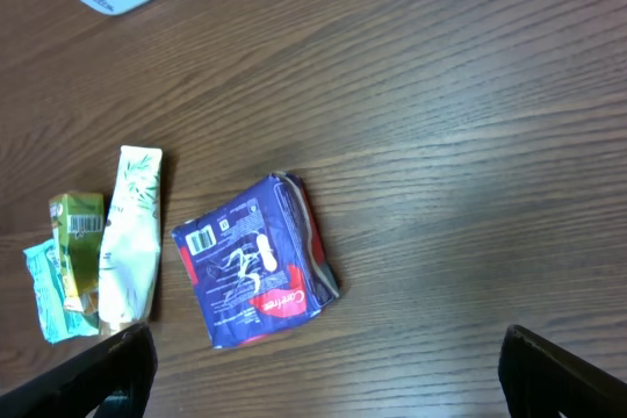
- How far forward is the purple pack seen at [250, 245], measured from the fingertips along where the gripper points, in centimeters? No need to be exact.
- 20 centimeters
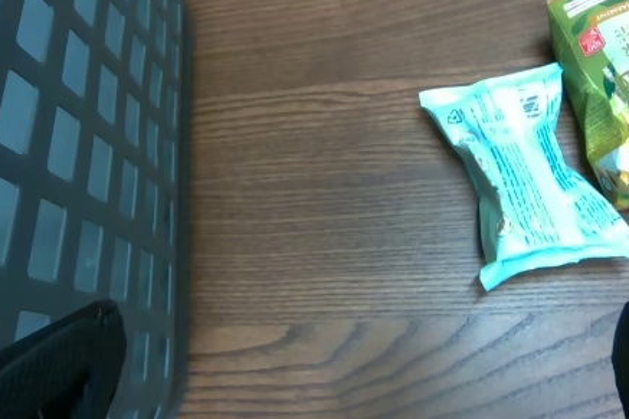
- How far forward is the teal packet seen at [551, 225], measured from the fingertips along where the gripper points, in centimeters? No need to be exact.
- 13 centimeters
